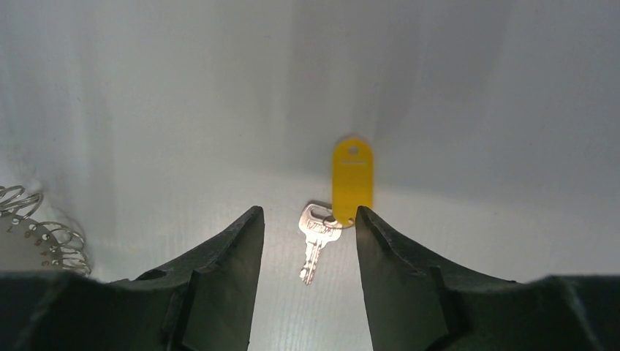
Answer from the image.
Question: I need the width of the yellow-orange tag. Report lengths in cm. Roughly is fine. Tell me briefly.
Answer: Close to 2cm.

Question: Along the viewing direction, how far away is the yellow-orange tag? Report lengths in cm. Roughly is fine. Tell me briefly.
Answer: Close to 17cm.

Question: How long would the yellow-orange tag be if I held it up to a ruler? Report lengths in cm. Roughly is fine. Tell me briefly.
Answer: Roughly 5cm.

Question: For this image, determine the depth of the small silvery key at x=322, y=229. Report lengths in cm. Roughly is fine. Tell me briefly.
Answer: I'd say 18cm.

